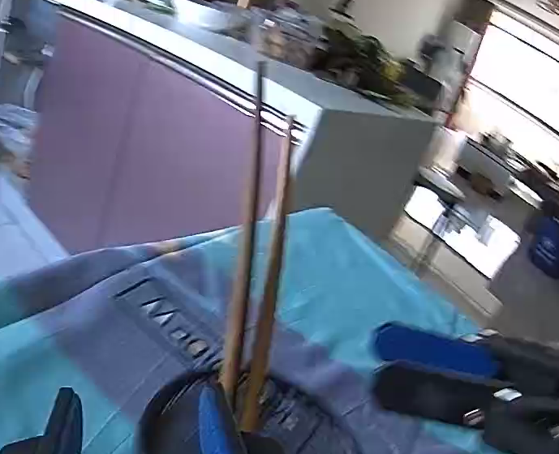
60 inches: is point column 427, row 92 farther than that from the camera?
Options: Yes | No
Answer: Yes
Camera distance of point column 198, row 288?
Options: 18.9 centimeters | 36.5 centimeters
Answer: 36.5 centimeters
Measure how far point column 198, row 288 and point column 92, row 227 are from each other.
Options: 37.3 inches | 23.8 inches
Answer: 37.3 inches
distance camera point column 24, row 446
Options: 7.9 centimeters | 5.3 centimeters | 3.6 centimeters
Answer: 7.9 centimeters
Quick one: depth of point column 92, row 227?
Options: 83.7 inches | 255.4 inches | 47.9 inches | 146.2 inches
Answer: 47.9 inches
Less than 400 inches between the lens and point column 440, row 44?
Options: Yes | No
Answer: Yes
